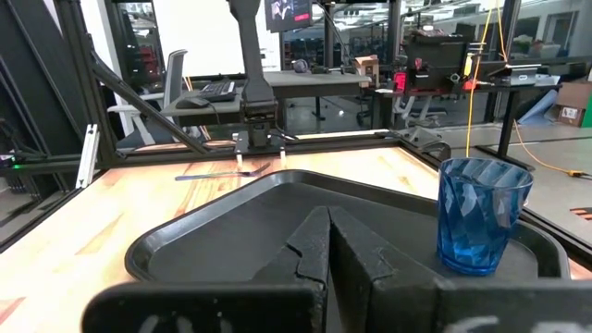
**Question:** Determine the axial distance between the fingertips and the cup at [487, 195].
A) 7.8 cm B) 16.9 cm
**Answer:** B

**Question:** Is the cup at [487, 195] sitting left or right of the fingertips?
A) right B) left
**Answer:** A

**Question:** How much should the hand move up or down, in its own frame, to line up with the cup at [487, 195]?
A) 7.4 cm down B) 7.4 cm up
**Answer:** A

